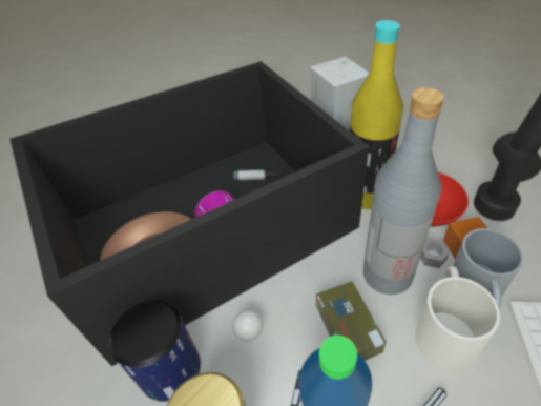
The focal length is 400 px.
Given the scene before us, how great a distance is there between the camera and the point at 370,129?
21.87 inches

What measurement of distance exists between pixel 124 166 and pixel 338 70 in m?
0.390

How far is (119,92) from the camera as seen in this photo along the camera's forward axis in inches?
39.54

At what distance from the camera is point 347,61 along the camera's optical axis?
2.119ft

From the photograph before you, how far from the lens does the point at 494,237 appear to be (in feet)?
1.721

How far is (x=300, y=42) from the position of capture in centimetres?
113.9

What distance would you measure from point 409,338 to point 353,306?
0.086m

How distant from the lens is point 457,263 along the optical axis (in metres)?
0.525

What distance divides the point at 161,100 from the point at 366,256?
40.3 cm

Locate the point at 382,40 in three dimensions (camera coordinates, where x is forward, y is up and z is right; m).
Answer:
(0.483, 0.205, 0.142)

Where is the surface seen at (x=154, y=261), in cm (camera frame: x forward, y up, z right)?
(45.2, -6.3, -12.4)

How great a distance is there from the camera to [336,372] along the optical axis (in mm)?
307

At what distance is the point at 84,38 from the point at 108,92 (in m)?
0.353

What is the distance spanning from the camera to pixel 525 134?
526 millimetres
